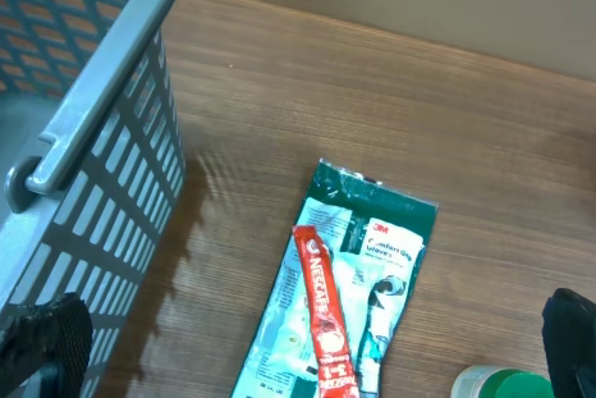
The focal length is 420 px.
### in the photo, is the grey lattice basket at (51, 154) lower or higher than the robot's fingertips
Higher.

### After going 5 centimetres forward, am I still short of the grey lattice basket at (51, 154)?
Yes.

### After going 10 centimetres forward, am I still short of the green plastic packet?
Yes.

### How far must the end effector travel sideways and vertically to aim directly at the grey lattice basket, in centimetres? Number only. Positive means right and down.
-10, -1

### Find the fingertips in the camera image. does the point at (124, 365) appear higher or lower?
Lower.

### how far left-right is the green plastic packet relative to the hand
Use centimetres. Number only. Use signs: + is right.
5

